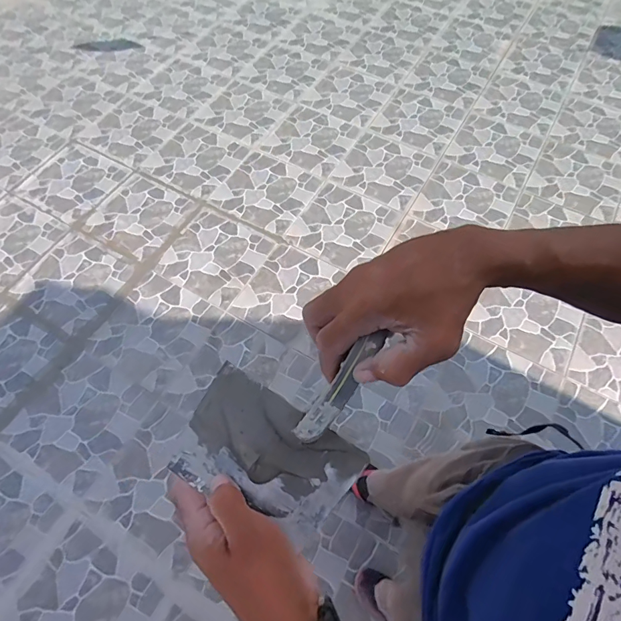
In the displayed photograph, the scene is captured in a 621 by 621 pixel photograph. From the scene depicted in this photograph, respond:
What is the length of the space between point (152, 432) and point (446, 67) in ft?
7.326

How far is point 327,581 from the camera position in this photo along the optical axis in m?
1.185

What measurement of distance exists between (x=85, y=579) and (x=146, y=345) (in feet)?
2.356

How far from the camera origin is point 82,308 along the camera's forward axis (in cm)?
156.0

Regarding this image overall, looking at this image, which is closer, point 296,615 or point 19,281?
point 296,615

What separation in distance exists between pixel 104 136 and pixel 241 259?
92.0cm

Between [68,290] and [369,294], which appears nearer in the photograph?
[369,294]

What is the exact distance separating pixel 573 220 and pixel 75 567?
229.8 centimetres

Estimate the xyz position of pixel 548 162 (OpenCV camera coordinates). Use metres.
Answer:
(1.166, -0.723, 2.035)

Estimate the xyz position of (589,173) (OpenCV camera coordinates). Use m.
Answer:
(1.371, -0.671, 2.037)

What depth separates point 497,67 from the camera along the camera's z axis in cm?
229.8

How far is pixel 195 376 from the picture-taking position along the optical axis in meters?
1.459

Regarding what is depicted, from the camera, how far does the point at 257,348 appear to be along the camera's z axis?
1532 millimetres

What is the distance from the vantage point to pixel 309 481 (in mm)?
320

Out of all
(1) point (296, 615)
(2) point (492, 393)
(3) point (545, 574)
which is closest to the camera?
(1) point (296, 615)

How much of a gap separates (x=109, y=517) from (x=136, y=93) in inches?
71.63

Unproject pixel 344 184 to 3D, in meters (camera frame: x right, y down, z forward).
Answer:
(0.151, -0.565, 1.858)

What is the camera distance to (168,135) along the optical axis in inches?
73.96

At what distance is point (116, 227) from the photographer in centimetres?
170.9

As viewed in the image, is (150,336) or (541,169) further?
(541,169)

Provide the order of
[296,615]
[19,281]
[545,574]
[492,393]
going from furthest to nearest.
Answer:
1. [19,281]
2. [492,393]
3. [545,574]
4. [296,615]

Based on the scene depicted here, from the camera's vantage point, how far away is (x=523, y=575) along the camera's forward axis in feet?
1.085

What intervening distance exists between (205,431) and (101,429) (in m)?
1.250
